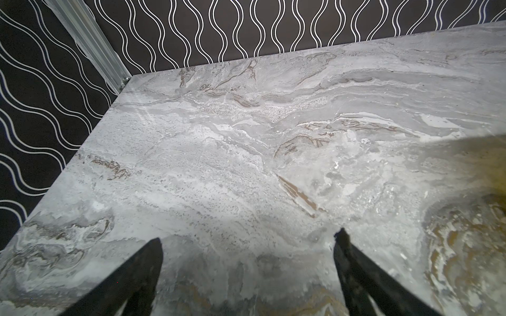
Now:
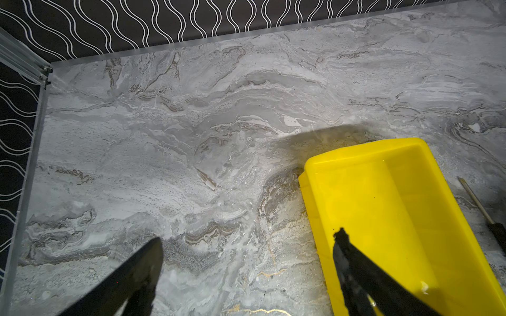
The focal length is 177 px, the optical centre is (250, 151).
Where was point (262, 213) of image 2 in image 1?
[442, 289]
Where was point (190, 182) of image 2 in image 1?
[268, 196]
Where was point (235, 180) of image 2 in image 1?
[355, 203]
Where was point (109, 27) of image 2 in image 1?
[192, 40]
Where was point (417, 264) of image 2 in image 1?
out of view
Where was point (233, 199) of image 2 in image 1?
[358, 240]
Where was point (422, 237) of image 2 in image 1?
out of view
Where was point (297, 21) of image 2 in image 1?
[394, 35]
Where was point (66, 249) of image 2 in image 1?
[47, 280]
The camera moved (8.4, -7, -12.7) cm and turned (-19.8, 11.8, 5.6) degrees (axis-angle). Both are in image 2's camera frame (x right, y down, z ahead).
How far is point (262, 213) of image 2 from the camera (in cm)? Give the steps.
Same point in image 1: (442, 289)
Lens distortion: small, but non-square pixels can throw off triangulation
Depth by eye: about 28.8 cm
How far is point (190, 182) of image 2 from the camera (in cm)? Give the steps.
Same point in image 1: (268, 196)
Lens distortion: small
With the camera's turn undone = (268, 196) rotated by (19.8, -11.8, -5.6) degrees = (232, 134)
Shift in y = 134 - 182 = -48 px
Pixels from centre = 134 - 151 = -17 px
Depth = (focal length * move down - pixels from centre * move ahead) / shift = (177 * (-7) - (-17) * (-12.7)) / (-48) = (-1239 - 215.9) / (-48) = -1454.9 / (-48) = 30.3 cm
